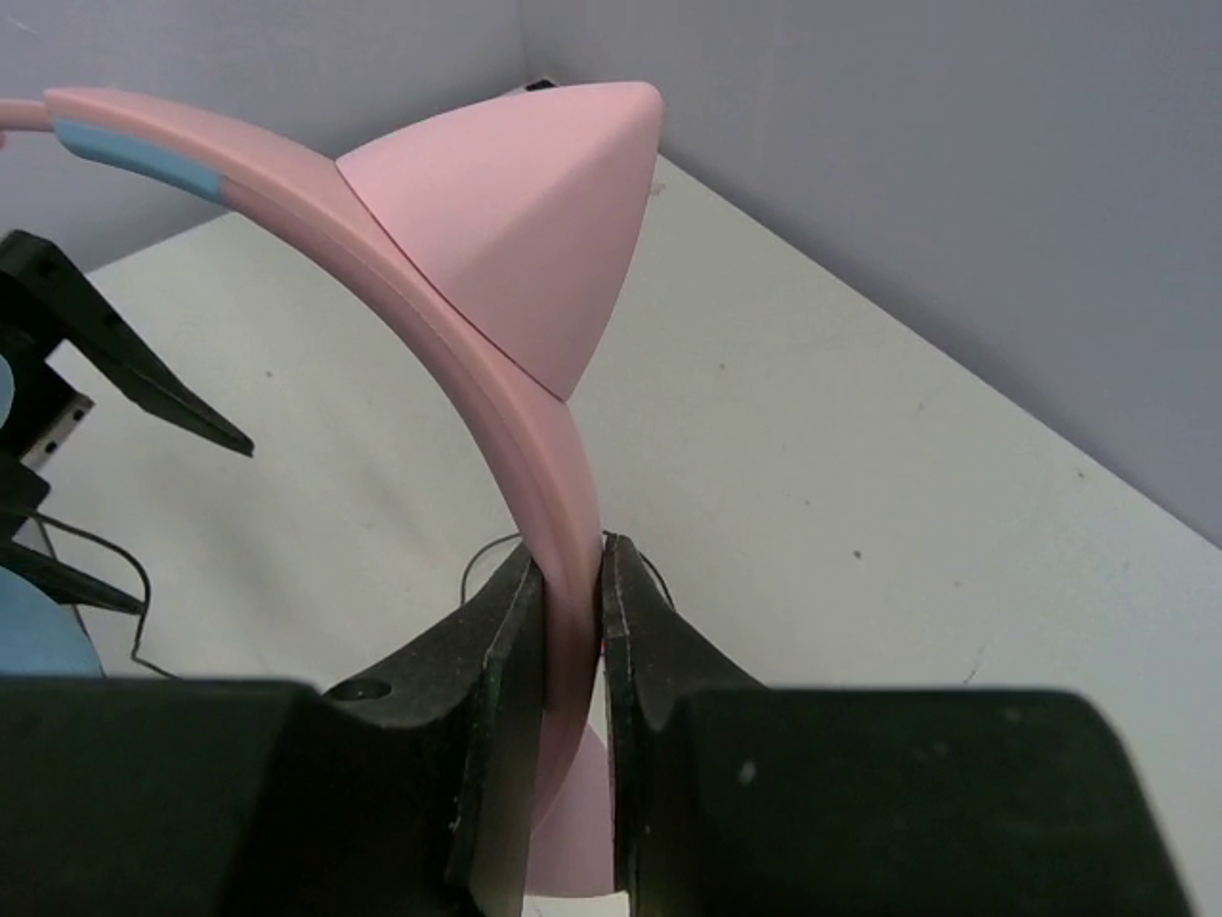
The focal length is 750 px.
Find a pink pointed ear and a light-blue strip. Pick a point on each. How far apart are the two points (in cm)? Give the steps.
Pink pointed ear: pixel (514, 209), depth ≈ 10.6 cm
Light-blue strip: pixel (146, 155), depth ≈ 9.7 cm
Offset across the image ≈ 4.7 cm
Depth offset = 10.6 − 9.7 = 0.9 cm
Total distance = √(offset across the image² + depth offset²) = √(4.7² + 0.9²) = 4.8 cm
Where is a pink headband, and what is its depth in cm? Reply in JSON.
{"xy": [289, 201], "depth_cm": 9.8}
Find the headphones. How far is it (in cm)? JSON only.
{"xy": [499, 432], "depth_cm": 11.1}
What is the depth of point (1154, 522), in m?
0.57
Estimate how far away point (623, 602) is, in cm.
10.9
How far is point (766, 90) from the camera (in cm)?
69.9
